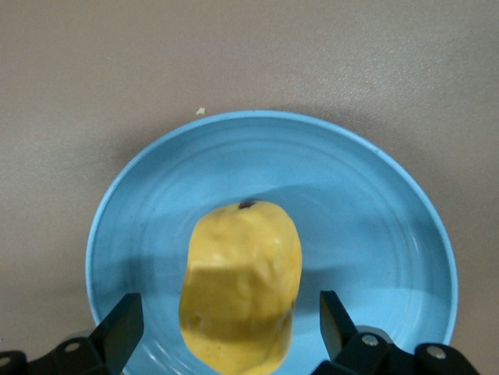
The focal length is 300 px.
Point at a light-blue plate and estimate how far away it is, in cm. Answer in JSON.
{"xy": [367, 212], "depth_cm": 15.7}
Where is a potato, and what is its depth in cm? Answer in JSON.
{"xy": [242, 283], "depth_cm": 13.3}
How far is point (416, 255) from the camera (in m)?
0.153
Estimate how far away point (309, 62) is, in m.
0.154
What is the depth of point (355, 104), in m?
0.155
